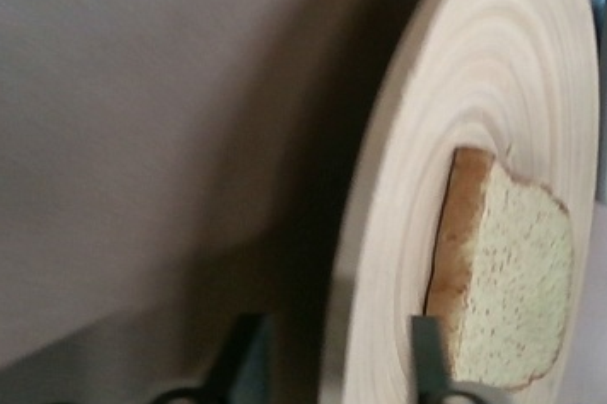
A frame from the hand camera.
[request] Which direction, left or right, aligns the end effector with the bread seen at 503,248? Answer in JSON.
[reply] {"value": "right"}
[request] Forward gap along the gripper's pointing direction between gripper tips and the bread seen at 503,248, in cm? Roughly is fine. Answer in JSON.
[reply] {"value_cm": 14}
